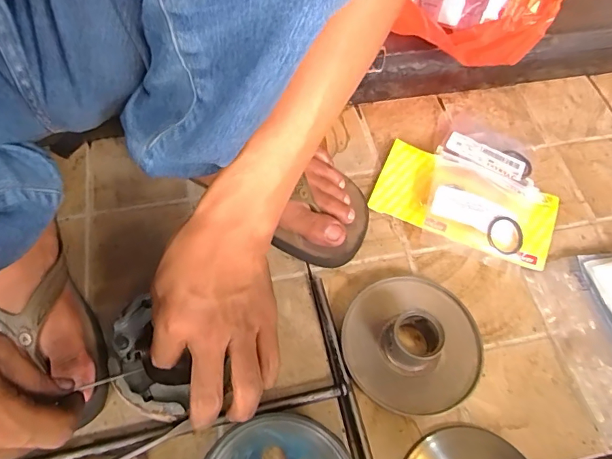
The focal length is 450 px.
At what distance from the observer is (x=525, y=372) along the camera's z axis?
392mm

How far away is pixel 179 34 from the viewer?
0.663ft

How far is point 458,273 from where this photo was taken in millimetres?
434

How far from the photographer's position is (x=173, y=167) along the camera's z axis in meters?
0.373

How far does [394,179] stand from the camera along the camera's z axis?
1.548 ft

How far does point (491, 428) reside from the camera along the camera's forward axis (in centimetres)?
36.8

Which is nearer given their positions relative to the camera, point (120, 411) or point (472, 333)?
point (120, 411)

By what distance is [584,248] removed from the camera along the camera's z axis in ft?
1.484

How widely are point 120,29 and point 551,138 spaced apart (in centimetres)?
46.6

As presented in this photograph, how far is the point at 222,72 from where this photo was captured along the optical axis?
0.237 meters

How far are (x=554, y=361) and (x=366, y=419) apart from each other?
0.575 feet

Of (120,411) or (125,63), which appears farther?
(120,411)

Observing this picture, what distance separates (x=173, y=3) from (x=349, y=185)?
0.296 metres

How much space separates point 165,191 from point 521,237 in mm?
357

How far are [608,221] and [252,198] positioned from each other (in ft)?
1.260

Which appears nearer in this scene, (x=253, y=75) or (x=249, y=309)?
(x=253, y=75)

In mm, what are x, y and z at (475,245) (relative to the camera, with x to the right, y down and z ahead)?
(166, 16, 442)

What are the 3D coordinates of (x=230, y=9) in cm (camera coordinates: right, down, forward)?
(-3.1, -8.9, 18.3)

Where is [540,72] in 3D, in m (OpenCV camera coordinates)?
(0.293, -0.197, 0.573)

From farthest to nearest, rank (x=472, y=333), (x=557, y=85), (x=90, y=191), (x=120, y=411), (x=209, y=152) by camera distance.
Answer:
(x=557, y=85), (x=90, y=191), (x=472, y=333), (x=120, y=411), (x=209, y=152)

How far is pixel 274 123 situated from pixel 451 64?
0.354 m

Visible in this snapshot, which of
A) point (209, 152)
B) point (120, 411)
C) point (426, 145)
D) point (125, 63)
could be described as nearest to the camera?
point (209, 152)

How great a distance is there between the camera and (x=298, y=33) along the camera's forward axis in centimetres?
17.7
